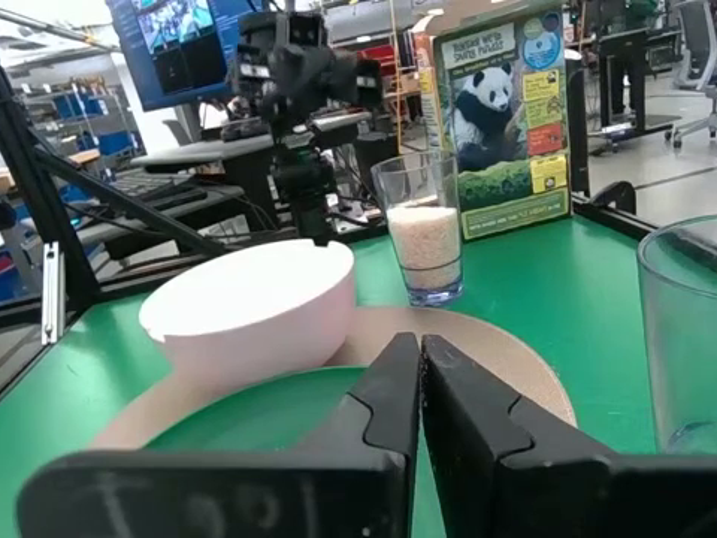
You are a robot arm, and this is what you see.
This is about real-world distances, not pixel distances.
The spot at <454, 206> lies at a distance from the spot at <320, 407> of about 25.0 cm.
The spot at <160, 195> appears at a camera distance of 117.8 cm.
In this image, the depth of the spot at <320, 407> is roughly 35.9 cm.
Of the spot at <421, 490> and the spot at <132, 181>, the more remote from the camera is the spot at <132, 181>.
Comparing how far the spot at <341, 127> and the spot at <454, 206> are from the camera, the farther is the spot at <341, 127>.
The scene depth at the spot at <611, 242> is 55.8 cm.
